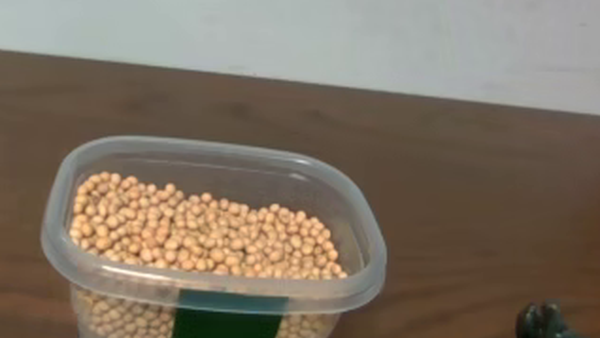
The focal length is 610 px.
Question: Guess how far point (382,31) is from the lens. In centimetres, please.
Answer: 62.6 centimetres or so.

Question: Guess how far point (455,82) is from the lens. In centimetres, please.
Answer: 67.1 centimetres or so.

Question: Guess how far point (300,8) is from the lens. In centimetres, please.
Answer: 59.6 centimetres or so.

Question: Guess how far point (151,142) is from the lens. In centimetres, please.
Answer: 32.8 centimetres or so.

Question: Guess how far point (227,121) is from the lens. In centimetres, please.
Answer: 52.6 centimetres or so.

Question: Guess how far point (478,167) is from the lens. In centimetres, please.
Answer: 55.2 centimetres or so.

